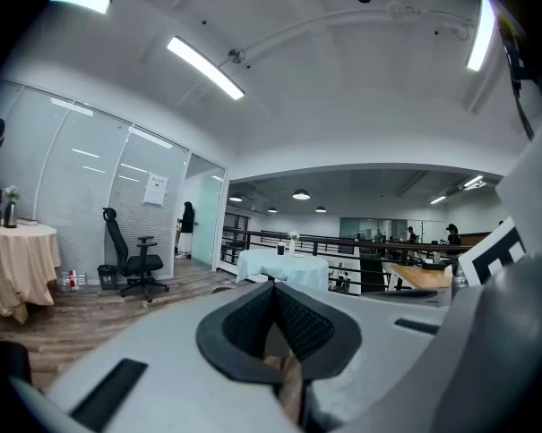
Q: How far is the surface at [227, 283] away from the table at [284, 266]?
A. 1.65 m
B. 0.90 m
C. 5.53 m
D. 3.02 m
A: A.
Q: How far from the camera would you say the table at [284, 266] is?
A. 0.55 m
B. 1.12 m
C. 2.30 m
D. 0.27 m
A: B.
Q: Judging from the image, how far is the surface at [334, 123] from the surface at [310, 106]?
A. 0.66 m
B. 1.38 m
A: A.
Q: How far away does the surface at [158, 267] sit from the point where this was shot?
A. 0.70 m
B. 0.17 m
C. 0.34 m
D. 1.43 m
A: D.
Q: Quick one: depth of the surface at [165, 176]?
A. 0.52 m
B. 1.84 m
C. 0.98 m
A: B.
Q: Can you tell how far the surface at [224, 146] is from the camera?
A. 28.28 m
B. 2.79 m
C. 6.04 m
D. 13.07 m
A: B.
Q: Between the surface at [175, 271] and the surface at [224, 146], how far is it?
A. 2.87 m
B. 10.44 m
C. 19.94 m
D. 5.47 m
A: A.
